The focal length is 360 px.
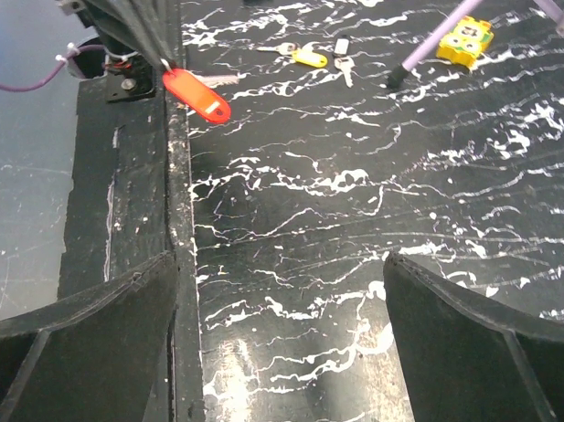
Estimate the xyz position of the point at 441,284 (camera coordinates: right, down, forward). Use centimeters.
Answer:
(4.7, 2.2, 10.5)

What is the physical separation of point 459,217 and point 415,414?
0.304 metres

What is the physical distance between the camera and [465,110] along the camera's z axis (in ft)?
1.424

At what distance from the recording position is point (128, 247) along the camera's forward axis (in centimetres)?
39.9

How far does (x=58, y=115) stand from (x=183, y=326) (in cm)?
35.6

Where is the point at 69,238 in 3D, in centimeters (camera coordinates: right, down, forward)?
(-24.4, 3.2, 40.8)

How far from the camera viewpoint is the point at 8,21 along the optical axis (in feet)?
1.980

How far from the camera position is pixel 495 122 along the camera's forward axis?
422mm

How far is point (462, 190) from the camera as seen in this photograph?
38.8cm

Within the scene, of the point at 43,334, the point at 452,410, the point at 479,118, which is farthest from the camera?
the point at 479,118

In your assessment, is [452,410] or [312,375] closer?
[452,410]

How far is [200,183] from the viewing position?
42.4 centimetres

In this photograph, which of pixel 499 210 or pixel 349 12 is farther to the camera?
pixel 349 12

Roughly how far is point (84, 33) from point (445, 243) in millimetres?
613

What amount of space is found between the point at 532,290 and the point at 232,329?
0.947 ft

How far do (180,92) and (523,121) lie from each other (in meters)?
0.399

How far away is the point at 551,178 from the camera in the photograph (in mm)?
384

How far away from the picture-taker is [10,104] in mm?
516

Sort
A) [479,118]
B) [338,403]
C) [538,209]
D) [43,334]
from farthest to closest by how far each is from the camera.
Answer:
1. [479,118]
2. [538,209]
3. [338,403]
4. [43,334]

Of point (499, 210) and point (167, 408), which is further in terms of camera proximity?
point (499, 210)

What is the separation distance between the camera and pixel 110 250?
1.301ft

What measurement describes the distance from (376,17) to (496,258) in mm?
378

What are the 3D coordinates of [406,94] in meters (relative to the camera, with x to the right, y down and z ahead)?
(0.158, -0.148, 0.453)
